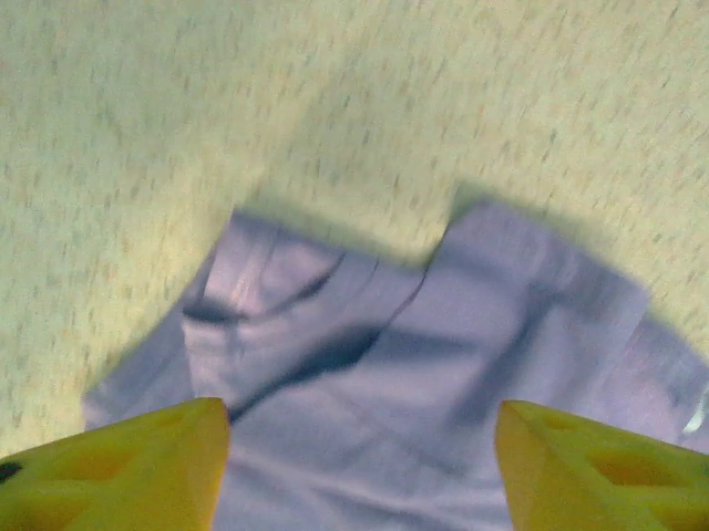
Comparing the point at (x=119, y=270) and the point at (x=172, y=446), the more distant object is the point at (x=119, y=270).
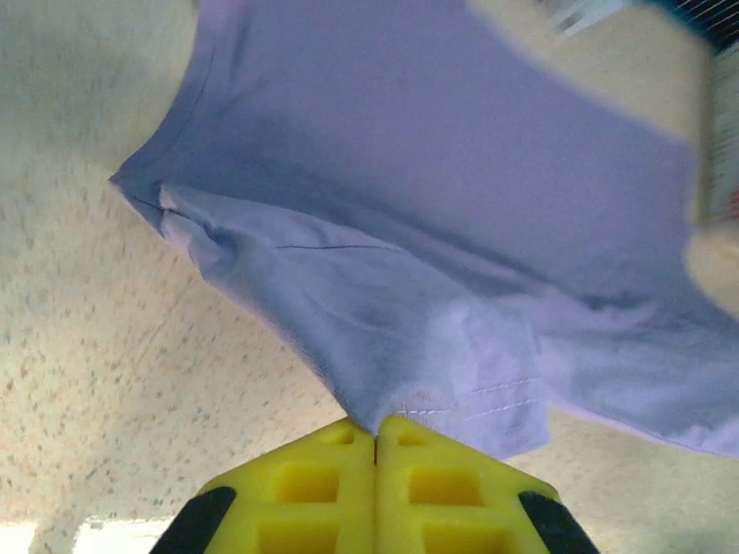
Comparing the point at (x=119, y=500) and the point at (x=679, y=302), the more distant object is the point at (x=679, y=302).
